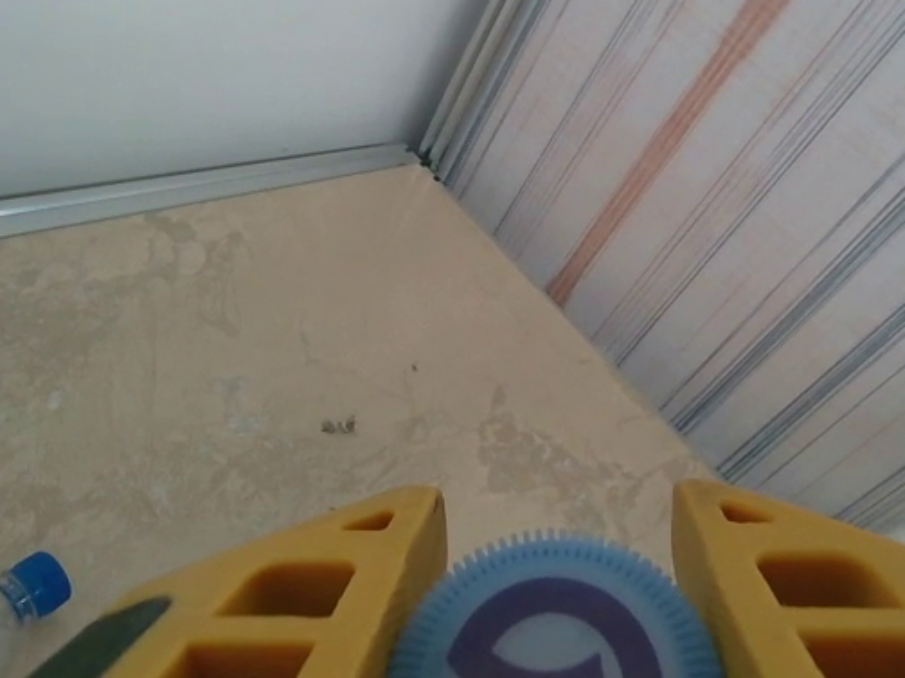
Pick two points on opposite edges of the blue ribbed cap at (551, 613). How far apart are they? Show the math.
Physical size ≈ 2.8 cm
Edges: (412, 613), (697, 613)
Apparent size = 697 − 412 = 285 px
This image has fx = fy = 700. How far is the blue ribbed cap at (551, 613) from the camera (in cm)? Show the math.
Distance from the camera = focal length × physical size / apparent size = 700 × 2.8 / 285 = 6.9 cm
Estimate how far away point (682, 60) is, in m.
0.737
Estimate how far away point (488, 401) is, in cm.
66.7
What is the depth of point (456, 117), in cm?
92.5
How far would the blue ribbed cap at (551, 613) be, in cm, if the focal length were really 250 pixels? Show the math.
Distance from the camera = focal length × physical size / apparent size = 250 × 2.8 / 285 = 2.5 cm
